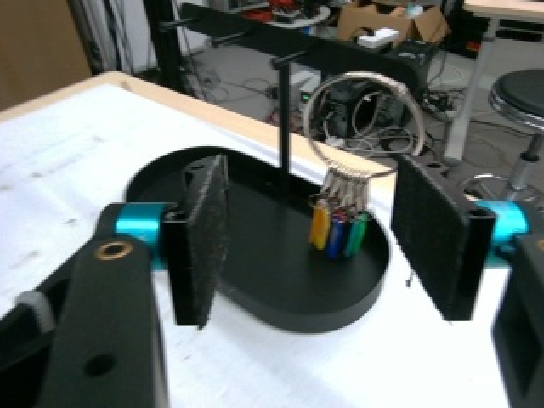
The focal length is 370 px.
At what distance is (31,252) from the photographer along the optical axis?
1.246 feet

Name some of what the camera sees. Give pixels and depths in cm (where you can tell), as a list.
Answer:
- black stand (286, 119): 35.4 cm
- black tray (279, 298)
- key ring (351, 128)

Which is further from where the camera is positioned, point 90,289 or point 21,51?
point 21,51

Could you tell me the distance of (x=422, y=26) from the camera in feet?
6.807

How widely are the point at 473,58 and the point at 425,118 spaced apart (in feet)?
3.188

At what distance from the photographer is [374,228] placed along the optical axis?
0.359 metres

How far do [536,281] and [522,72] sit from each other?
3.873 ft

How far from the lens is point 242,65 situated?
239.4cm

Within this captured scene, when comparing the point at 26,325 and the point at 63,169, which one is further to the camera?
the point at 63,169

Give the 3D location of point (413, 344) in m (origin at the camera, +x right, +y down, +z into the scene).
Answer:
(0.114, 0.113, 0.293)

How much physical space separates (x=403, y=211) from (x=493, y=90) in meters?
1.042

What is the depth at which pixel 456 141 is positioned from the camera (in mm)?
1544

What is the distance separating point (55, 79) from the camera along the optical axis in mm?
1811

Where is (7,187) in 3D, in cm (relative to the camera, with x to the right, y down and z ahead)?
(-32.7, -2.0, 46.3)

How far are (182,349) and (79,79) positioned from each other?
6.506 ft

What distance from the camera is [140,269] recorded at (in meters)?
0.068

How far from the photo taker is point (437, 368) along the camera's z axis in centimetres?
27.8

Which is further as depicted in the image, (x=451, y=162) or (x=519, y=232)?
(x=451, y=162)
